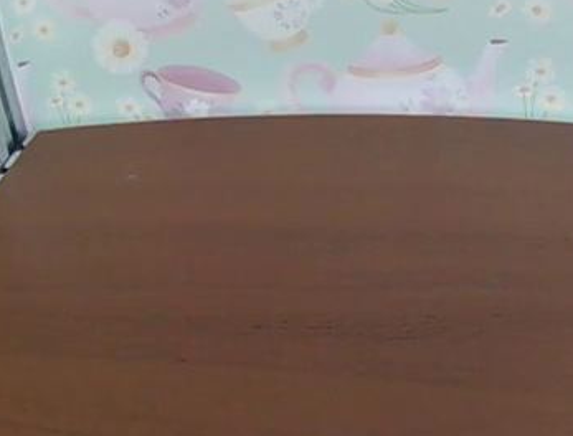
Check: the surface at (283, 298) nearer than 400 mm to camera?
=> yes
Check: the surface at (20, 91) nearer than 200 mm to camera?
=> no
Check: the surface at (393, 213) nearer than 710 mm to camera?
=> yes
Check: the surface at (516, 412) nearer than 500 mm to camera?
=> yes
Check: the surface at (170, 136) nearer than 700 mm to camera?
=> yes
